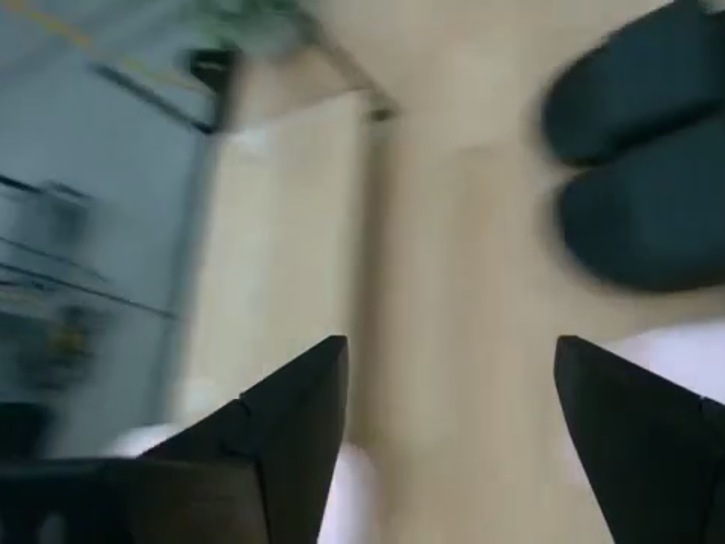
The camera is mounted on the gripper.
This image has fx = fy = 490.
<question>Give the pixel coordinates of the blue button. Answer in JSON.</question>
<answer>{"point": null}</answer>
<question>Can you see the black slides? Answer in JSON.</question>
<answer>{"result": true}</answer>
